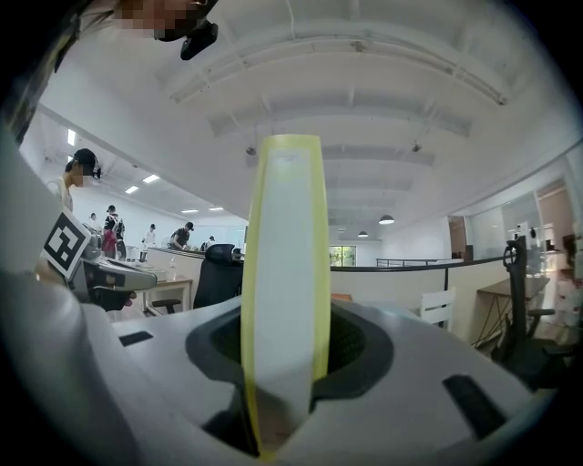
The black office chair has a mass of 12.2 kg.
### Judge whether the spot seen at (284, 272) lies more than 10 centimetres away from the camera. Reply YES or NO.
NO

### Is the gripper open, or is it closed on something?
It seems to be closed around a tall, pale object with yellow edges.

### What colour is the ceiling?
White.

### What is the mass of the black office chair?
12.2 kg.

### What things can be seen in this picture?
There is a tall pale object with yellow edges in the gripper, a black-and-white square marker, several people, chairs, tables, a low partition wall and ceiling lights.

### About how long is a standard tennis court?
A standard tennis court is about 23.8 metres long.

